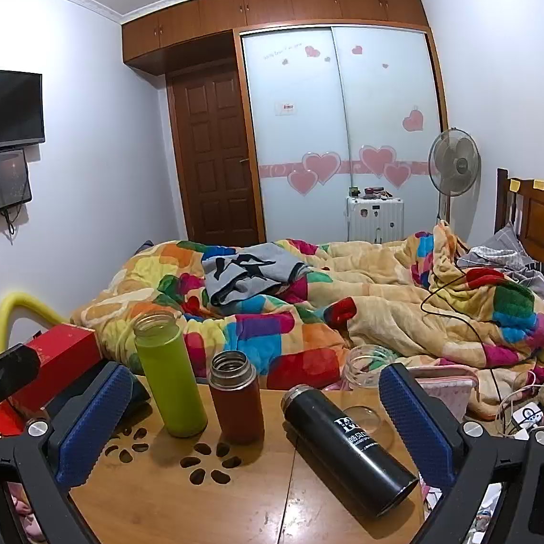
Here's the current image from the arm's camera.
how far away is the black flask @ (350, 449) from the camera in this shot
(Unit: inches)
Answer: ~10.7 in.
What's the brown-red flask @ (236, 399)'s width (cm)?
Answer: ~5.8 cm.
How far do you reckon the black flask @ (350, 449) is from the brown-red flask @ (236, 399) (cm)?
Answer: ~14.5 cm.
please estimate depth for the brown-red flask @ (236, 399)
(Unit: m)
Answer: ~0.330 m.
